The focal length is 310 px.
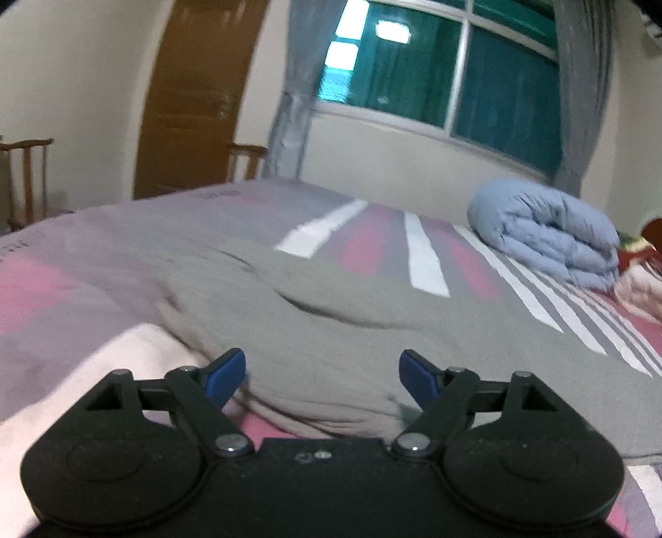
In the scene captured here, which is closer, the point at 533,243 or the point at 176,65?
the point at 533,243

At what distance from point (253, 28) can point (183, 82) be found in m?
0.53

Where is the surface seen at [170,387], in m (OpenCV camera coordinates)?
(-0.047, 0.032, 0.081)

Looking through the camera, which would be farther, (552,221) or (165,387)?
(552,221)

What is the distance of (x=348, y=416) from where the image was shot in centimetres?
15.5

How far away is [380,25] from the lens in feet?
4.36

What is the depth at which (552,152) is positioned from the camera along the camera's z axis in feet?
4.58

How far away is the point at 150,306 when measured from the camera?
217 millimetres

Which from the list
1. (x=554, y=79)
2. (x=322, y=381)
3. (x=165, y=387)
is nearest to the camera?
(x=165, y=387)

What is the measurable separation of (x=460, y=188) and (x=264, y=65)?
129.9 cm

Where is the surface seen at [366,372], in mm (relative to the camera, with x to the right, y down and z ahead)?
(27, 59, 195)

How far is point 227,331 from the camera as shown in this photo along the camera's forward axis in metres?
0.19

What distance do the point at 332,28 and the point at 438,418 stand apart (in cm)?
182.6

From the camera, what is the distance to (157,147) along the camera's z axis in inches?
62.88

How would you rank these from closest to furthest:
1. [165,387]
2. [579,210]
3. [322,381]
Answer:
[165,387] → [322,381] → [579,210]

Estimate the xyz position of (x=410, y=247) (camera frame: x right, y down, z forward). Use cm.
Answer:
(16.0, -6.5, 57.1)

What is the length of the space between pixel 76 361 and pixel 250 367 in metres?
0.11

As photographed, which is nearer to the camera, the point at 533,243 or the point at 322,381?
the point at 322,381

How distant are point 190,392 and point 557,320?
507mm

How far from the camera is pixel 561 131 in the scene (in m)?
1.27

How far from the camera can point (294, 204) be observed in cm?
73.7

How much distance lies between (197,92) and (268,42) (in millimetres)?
512

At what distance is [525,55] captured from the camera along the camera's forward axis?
4.004 ft
